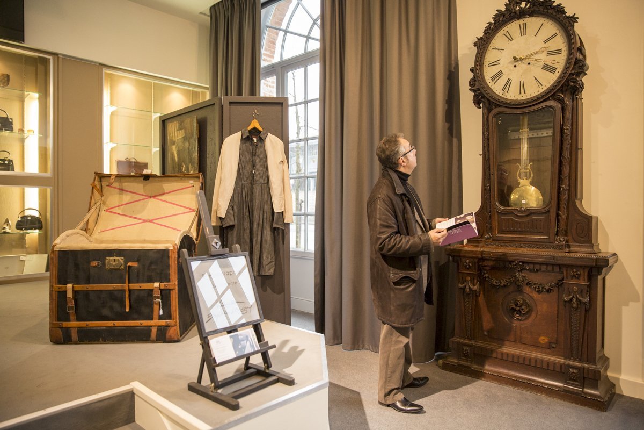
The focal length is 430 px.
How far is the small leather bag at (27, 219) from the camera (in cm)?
399.2
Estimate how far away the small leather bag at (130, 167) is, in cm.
448.8
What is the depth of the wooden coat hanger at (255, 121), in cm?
307.6
